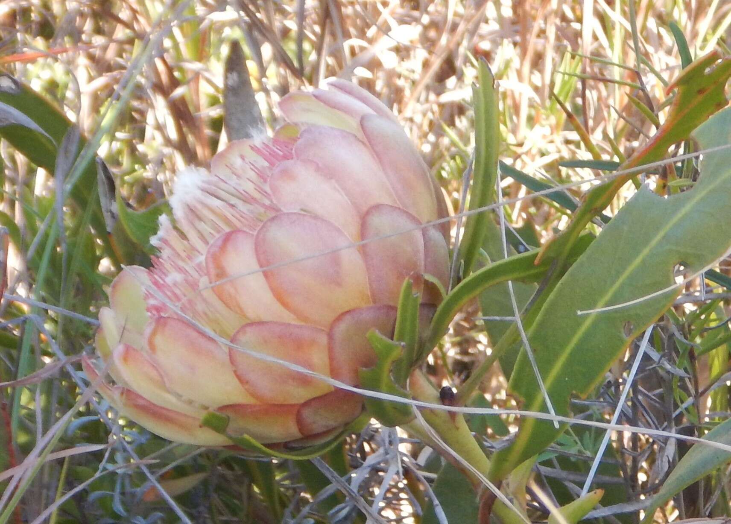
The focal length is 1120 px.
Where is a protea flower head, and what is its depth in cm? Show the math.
Position in the image: (282, 300)
Edge pixels: (144, 425), (402, 130)
Size in pixels = √((402 − 144)² + (425 − 130)²) = 392 px
True size ≈ 8.9 cm
Depth = focal length × true size / size in pixels = 1120 × 8.9 / 392 = 25.4 cm
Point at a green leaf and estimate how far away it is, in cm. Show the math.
Position in the image: (480, 167)
Edge pixels: (467, 275), (487, 64)
Size in pixels = √((487 − 467)² + (275 − 64)²) = 212 px
True size ≈ 5.1 cm
Depth = focal length × true size / size in pixels = 1120 × 5.1 / 212 = 26.9 cm
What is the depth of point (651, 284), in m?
0.250
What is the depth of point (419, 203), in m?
0.264
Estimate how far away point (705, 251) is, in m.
0.245
